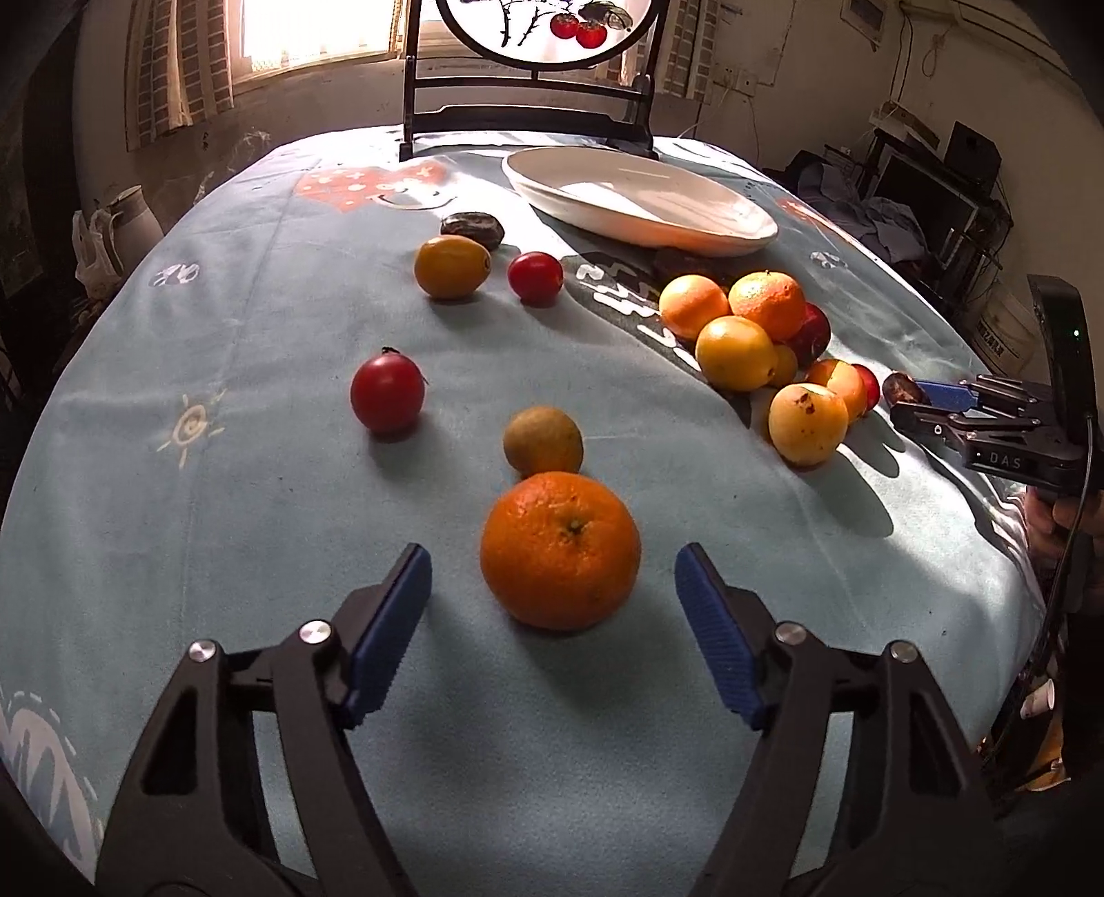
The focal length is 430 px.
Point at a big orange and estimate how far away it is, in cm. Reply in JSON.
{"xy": [560, 550], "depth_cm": 10.2}
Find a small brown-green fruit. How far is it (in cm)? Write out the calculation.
Position in the image: (543, 440)
Edges: (503, 444), (581, 437)
Span in pixels = √((581 - 503)² + (444 - 437)²) = 78 px
Real span ≈ 2.7 cm
Depth = focal length · real span / span in pixels = 430 · 2.7 / 78 = 14.9 cm
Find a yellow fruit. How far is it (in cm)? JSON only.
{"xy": [452, 266], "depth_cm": 20.8}
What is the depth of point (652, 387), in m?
0.196
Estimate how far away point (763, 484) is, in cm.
16.7
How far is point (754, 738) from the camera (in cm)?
9.7
